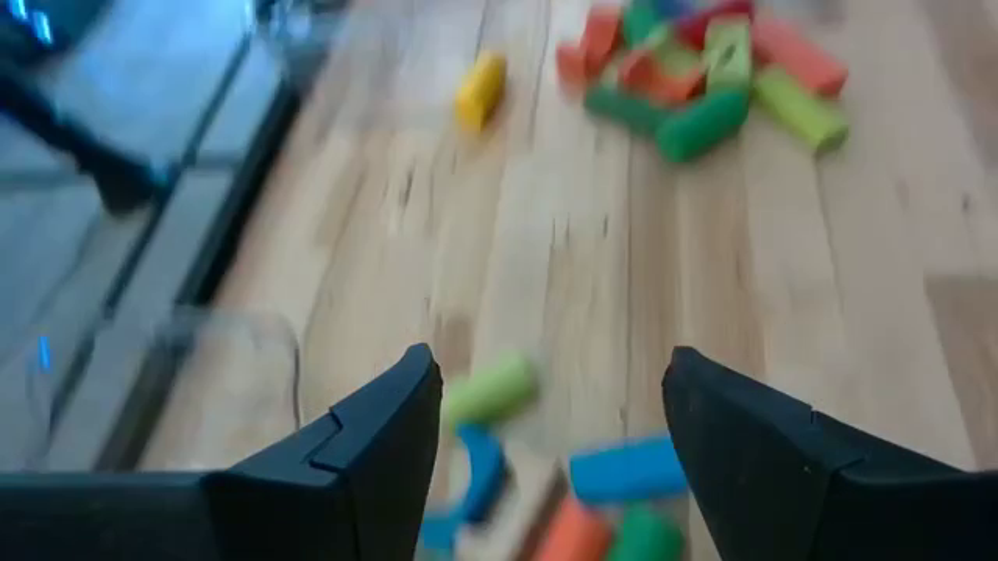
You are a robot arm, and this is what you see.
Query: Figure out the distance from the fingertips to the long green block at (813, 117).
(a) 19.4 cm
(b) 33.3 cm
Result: b
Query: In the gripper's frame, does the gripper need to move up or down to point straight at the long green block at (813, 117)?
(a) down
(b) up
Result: b
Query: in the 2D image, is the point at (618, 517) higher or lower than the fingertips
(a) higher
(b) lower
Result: b
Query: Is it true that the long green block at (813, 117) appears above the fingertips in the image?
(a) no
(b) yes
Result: b
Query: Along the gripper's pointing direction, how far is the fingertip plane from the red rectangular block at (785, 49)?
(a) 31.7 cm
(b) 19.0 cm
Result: a
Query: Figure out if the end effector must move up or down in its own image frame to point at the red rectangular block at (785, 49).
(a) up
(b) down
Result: a
